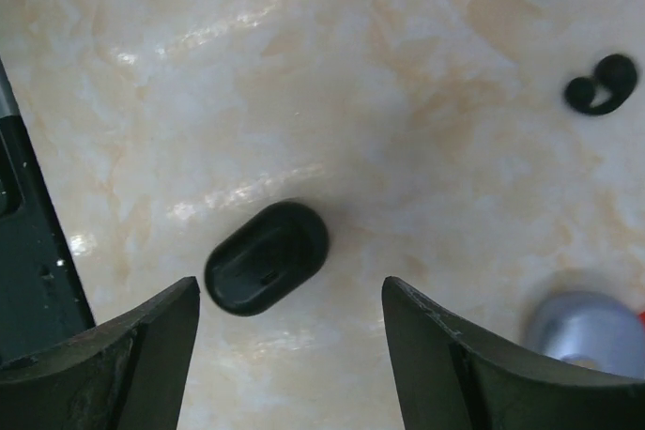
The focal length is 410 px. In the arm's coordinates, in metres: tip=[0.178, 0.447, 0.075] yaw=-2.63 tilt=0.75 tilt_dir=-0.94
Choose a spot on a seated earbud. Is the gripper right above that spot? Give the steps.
Seated earbud: at (615, 72)
Going straight down, the gripper lands at: (301, 262)
Gap right in the image ≈ 0.134 m
Gap up in the image ≈ 0.084 m
Image right, in the arm's axes = (cos(yaw), sin(yaw)) = (cos(-2.63), sin(-2.63)) = (-0.872, -0.490)
Image up, in the arm's axes = (-sin(yaw), cos(yaw)) = (0.490, -0.872)
Move = gap right · image right + gap up · image up = 0.134 · (-0.872, -0.490) + 0.084 · (0.490, -0.872) = (-0.076, -0.139) m
Target = tip + move = (0.178, 0.447) + (-0.076, -0.139) = (0.102, 0.308) m
Distance to move = √((-0.076)² + (-0.139)²) = 0.158 m
Lined up (within 0.02 m)? 0.158 ≥ 0.02, so no
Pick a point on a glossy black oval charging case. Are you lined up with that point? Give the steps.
Glossy black oval charging case: at (269, 257)
Going straight down, the gripper lands at: (301, 262)
Gap right in the image ≈ -0.014 m
Gap up in the image ≈ 0.001 m
Image right, in the arm's axes = (cos(yaw), sin(yaw)) = (cos(-2.63), sin(-2.63)) = (-0.872, -0.490)
Image up, in the arm's axes = (-sin(yaw), cos(yaw)) = (0.490, -0.872)
Move = gap right · image right + gap up · image up = -0.014 · (-0.872, -0.490) + 0.001 · (0.490, -0.872) = (0.013, 0.006) m
Target = tip + move = (0.178, 0.447) + (0.013, 0.006) = (0.191, 0.453) m
Distance to move = √(0.013² + 0.006²) = 0.014 m
Lined up (within 0.02 m)? 0.014 < 0.02, so yes
